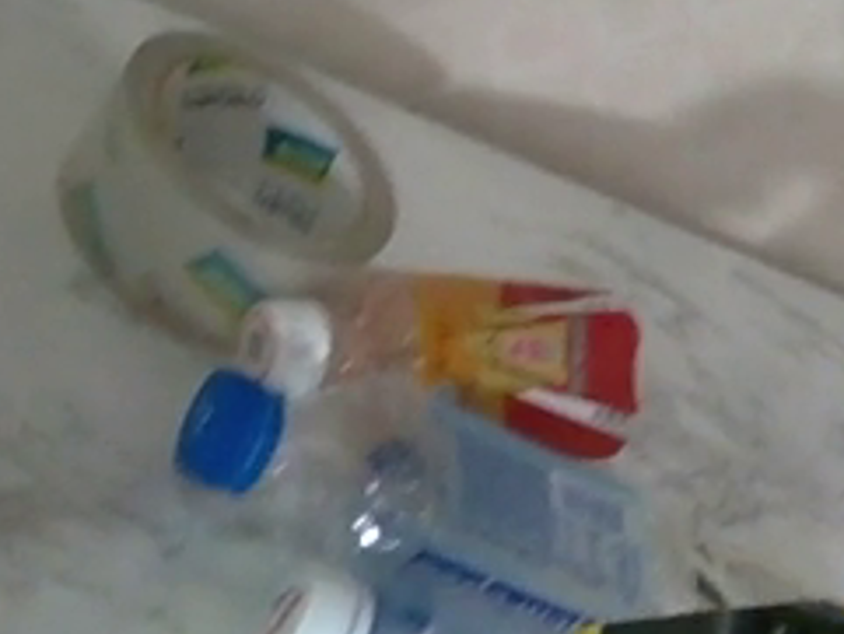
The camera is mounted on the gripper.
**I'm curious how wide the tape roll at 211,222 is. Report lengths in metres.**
Approximately 0.088 m

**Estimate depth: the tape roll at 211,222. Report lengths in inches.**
Approximately 16.0 in

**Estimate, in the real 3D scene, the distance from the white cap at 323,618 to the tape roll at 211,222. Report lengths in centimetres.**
Approximately 12.8 cm

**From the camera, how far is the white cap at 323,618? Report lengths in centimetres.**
Approximately 33.9 cm

